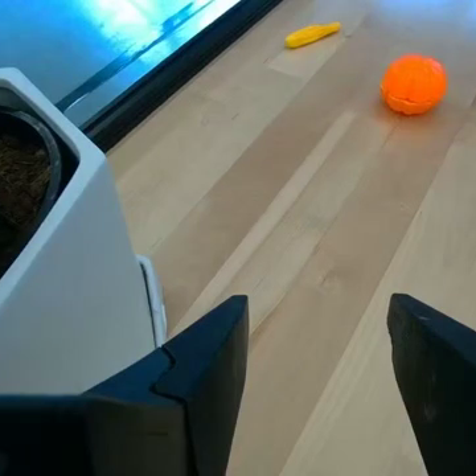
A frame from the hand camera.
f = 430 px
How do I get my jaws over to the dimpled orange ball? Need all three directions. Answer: 101mm right, 63mm up, 275mm forward
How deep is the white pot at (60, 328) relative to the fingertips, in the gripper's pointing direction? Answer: 27mm
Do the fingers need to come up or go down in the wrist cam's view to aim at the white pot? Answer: down
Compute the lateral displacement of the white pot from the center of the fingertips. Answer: 82mm left
